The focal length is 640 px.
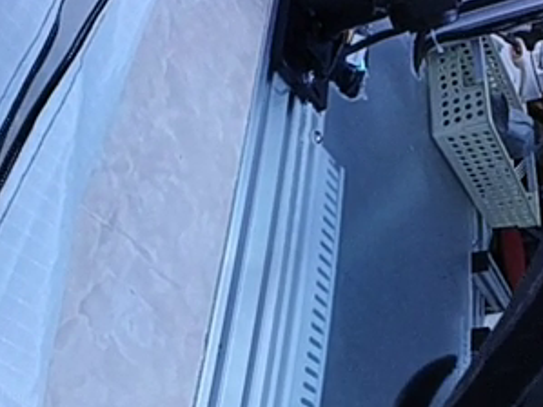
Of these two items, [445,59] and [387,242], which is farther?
[445,59]

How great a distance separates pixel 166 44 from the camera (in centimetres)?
36.7

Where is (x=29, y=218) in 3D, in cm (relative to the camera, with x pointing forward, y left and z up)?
(15.7, 6.2, -0.4)

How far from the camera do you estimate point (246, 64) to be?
0.441 m

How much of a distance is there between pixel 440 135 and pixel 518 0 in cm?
19.8

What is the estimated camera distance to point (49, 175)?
0.534 feet

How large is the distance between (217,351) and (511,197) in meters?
0.664

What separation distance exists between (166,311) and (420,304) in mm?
385

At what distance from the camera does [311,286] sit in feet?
1.487

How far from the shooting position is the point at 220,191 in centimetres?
38.7

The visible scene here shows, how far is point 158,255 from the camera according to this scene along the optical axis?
1.075ft

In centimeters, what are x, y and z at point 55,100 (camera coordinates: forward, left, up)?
(16.3, 5.7, 2.8)

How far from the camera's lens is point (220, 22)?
0.425 metres

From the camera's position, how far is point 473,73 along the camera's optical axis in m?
0.777

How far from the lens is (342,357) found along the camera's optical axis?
477mm

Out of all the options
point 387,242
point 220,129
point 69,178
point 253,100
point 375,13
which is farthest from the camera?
point 387,242

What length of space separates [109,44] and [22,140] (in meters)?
0.053

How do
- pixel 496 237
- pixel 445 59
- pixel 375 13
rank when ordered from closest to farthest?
pixel 375 13, pixel 445 59, pixel 496 237

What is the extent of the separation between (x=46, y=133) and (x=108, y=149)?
0.497 ft

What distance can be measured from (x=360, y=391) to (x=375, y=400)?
1.19 inches

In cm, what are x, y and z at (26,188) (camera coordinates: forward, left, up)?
(15.5, 6.2, 0.4)

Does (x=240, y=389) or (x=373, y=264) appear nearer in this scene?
(x=240, y=389)

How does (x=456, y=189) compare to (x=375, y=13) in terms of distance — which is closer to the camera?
(x=375, y=13)
